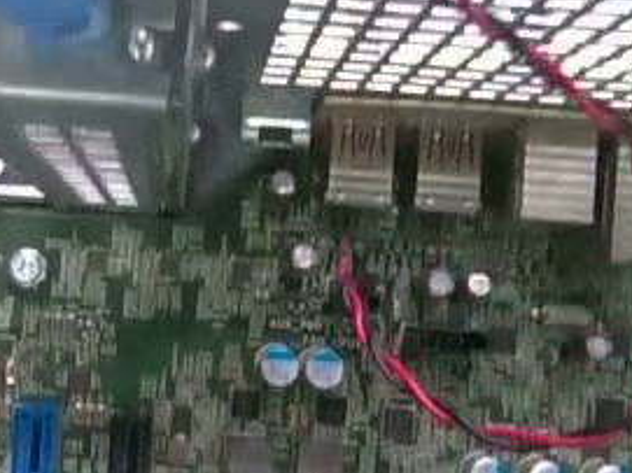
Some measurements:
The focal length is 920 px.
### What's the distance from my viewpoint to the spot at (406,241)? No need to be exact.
I'd say 20 centimeters.

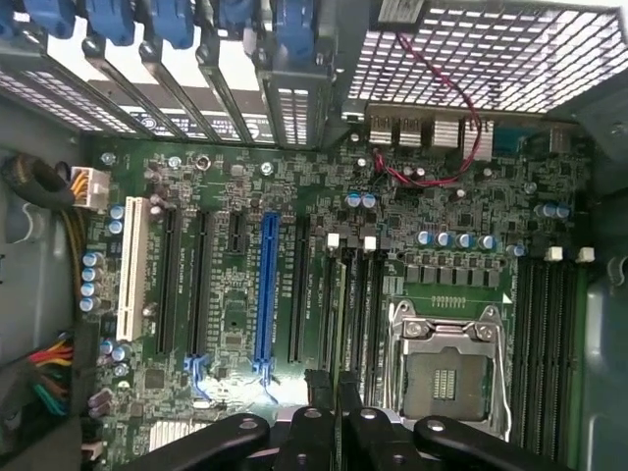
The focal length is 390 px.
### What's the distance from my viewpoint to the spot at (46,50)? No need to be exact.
I'd say 14 centimeters.

